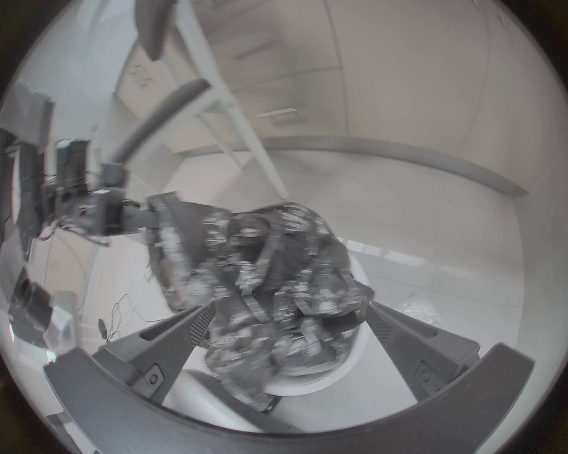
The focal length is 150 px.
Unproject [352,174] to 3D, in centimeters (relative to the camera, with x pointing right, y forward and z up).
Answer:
(25.1, 51.0, 18.8)

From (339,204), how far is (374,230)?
13.7cm

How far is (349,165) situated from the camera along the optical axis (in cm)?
53.2

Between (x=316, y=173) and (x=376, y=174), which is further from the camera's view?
(x=316, y=173)

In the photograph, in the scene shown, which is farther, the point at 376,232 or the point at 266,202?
the point at 266,202

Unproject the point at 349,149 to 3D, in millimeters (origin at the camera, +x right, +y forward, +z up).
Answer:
(267, 553, 313)

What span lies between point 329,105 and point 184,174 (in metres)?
1.03

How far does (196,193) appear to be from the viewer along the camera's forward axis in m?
0.79

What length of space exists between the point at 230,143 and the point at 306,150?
41.4 centimetres

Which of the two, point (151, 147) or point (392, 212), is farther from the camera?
point (392, 212)

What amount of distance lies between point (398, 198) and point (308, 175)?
0.33m

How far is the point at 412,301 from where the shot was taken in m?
0.25

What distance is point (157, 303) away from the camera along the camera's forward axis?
1.820ft

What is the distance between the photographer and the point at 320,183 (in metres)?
0.54

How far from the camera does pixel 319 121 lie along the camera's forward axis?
1.448 feet

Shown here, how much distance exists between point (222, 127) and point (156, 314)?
0.94 meters

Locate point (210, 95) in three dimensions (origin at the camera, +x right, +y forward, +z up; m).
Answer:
(-0.138, 0.218, 0.250)

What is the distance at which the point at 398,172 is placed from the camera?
45.4 centimetres

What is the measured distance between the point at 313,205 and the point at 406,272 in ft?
1.13

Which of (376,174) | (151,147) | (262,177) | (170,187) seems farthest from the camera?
(170,187)

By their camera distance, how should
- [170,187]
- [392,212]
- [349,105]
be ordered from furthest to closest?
1. [170,187]
2. [392,212]
3. [349,105]

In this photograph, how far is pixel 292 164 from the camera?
0.63 m

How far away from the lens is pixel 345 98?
0.33m
